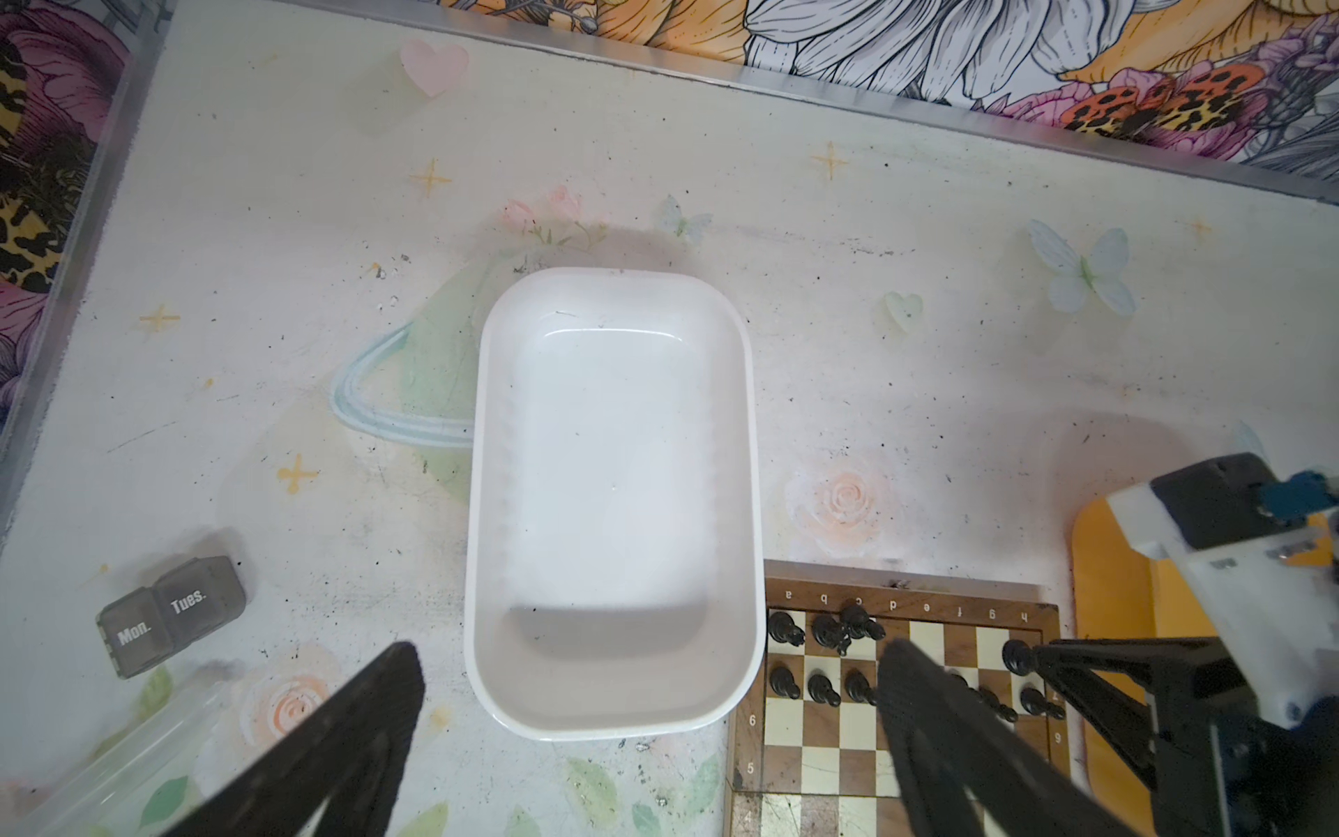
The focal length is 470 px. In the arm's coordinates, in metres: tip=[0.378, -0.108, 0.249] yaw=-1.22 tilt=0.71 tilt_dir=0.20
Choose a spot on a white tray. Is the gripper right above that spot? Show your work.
White tray: at (616, 635)
Where the gripper would land: (604, 569)
Error right in the picture ≈ 0.008 m
Error up in the picture ≈ -0.039 m
Picture right, in the arm's axes = (cos(yaw), sin(yaw)) = (cos(-1.22), sin(-1.22)) = (0.344, -0.939)
Picture up, in the arm's axes = (-sin(yaw), cos(yaw)) = (0.939, 0.344)
Move = error right × picture right + error up × picture up = 0.008 × (0.344, -0.939) + (-0.039) × (0.939, 0.344) = (-0.034, -0.021) m
Goal = tip + move = (0.378, -0.108) + (-0.034, -0.021) = (0.344, -0.129) m
Length of the move = √((-0.034)² + (-0.021)²) = 0.040 m
Lined up (within 0.02 m)? 0.040 ≥ 0.02, so no
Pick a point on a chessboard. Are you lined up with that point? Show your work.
Chessboard: at (811, 774)
Where the gripper would land: (604, 569)
Error right in the picture ≈ 0.133 m
Error up in the picture ≈ -0.119 m
Picture right, in the arm's axes = (cos(yaw), sin(yaw)) = (cos(-1.22), sin(-1.22)) = (0.344, -0.939)
Picture up, in the arm's axes = (-sin(yaw), cos(yaw)) = (0.939, 0.344)
Move = error right × picture right + error up × picture up = 0.133 × (0.344, -0.939) + (-0.119) × (0.939, 0.344) = (-0.066, -0.166) m
Goal = tip + move = (0.378, -0.108) + (-0.066, -0.166) = (0.312, -0.274) m
Length of the move = √((-0.066)² + (-0.166)²) = 0.179 m
Lined up (within 0.02 m)? 0.179 ≥ 0.02, so no
